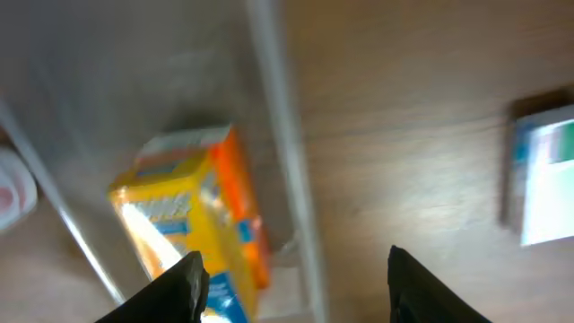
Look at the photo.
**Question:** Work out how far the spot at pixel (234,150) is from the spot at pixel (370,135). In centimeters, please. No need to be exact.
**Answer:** Roughly 11 cm in a straight line.

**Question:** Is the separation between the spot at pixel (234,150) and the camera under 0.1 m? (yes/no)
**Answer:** No

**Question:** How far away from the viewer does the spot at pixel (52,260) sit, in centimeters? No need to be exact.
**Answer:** Approximately 30 cm.

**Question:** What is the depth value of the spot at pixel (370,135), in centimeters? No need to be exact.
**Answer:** Somewhere near 24 cm.

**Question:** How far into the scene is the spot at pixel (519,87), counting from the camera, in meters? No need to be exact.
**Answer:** Depth: 0.22 m.

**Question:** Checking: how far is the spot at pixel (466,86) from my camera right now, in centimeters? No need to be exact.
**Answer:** About 22 cm from the camera.

